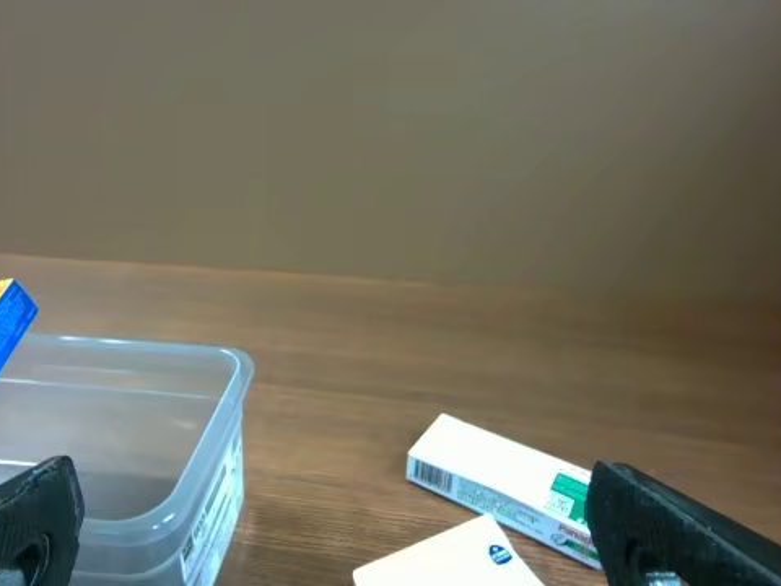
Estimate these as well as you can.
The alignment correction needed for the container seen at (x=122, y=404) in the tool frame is 14 centimetres to the left and 12 centimetres down.
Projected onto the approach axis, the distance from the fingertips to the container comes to 19 centimetres.
